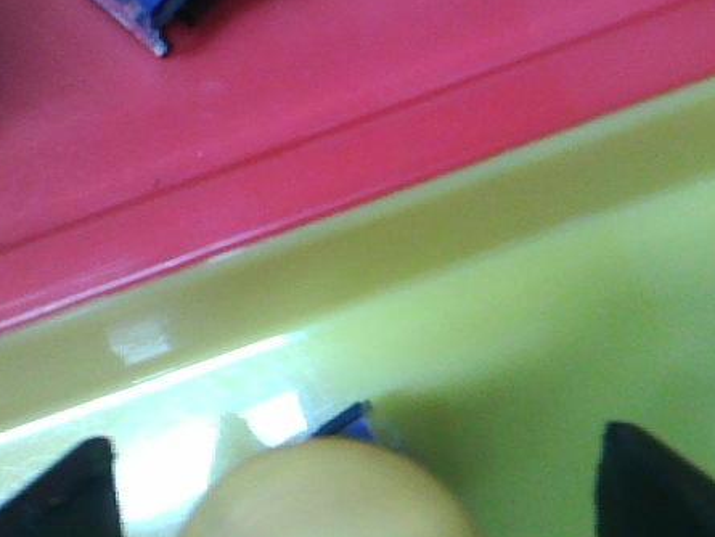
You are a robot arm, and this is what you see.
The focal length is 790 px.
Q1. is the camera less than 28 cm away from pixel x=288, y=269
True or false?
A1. True.

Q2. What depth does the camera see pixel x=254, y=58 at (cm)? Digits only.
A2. 17.2

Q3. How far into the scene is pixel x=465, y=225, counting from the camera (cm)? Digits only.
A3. 15.1

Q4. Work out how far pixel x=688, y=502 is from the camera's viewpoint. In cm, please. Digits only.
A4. 9.0

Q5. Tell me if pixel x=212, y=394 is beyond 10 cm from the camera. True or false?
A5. True.

